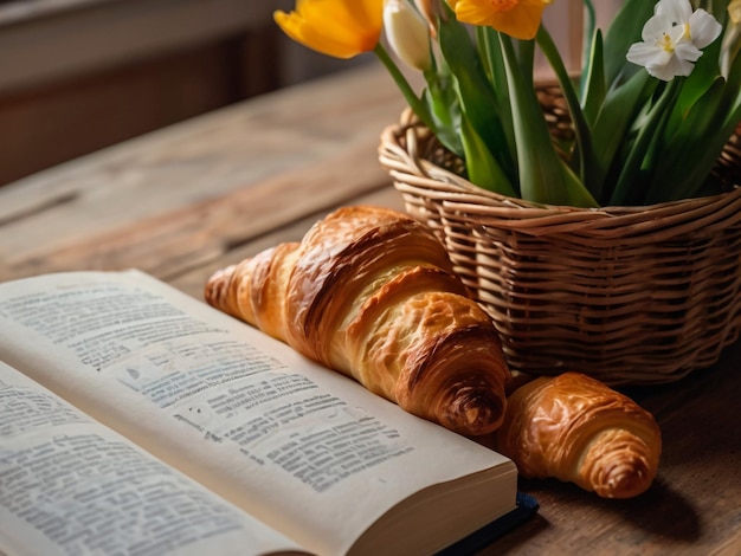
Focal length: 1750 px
the green stem seen at [406, 89] width, estimated - 7 millimetres
